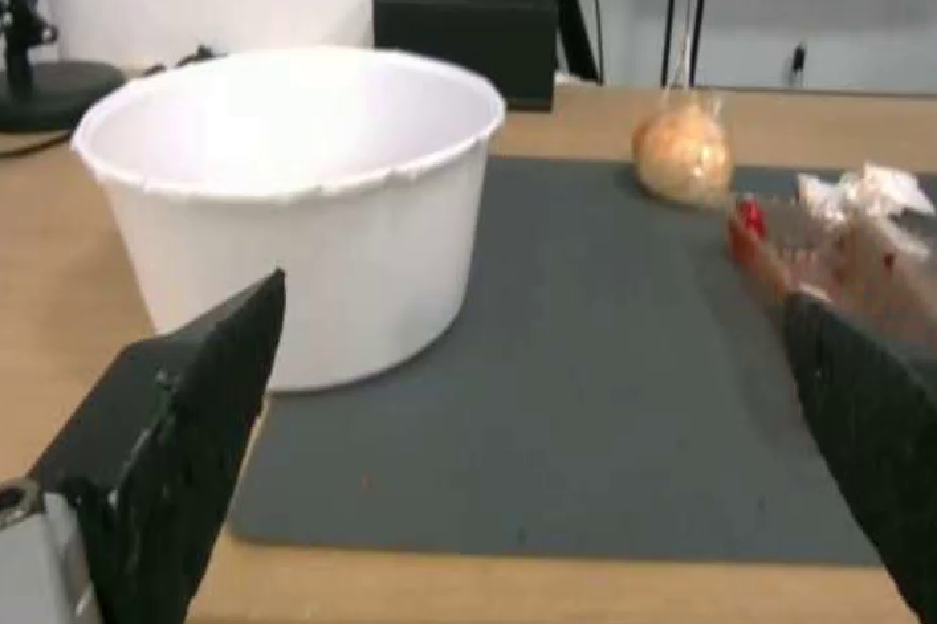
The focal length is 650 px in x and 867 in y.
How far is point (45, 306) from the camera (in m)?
0.39
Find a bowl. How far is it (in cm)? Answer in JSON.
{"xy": [296, 191], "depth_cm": 27.3}
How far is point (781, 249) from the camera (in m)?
0.44
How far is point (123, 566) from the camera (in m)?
0.08
